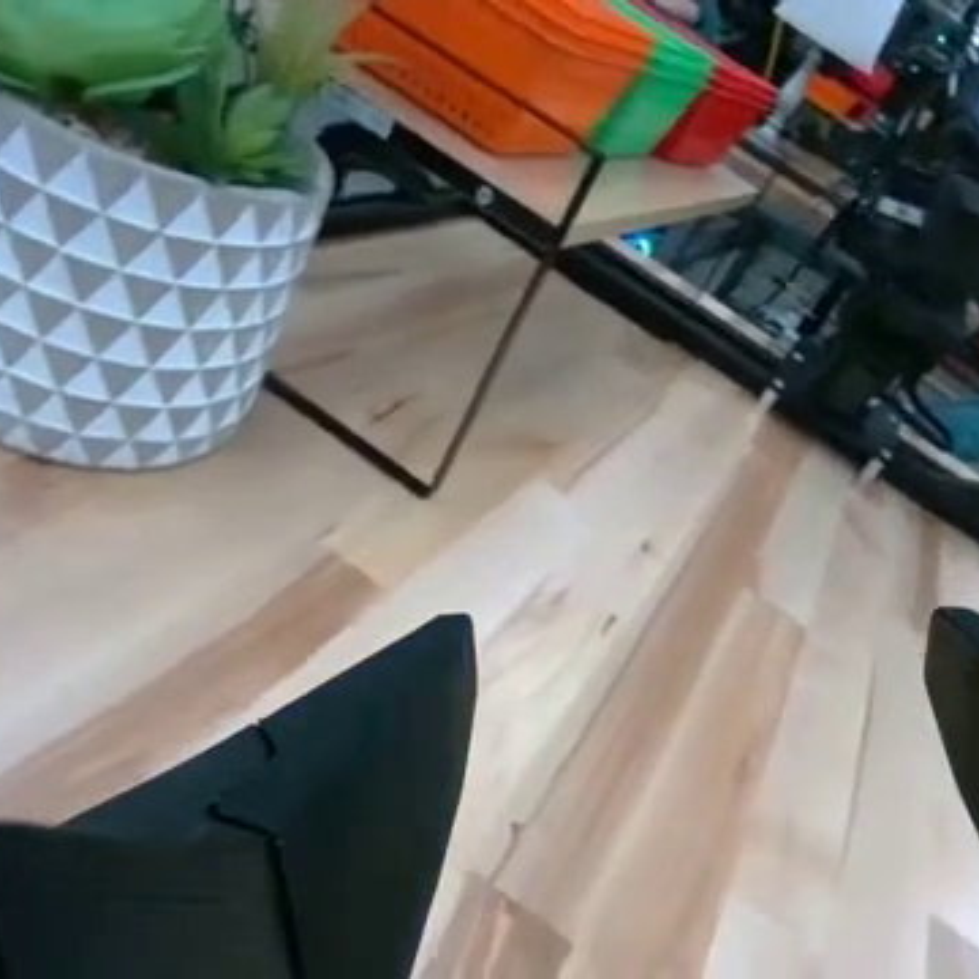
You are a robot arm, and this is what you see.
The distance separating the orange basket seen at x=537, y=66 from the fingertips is 330 mm.
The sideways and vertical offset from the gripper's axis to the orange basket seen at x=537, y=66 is 46 mm left and 100 mm up.
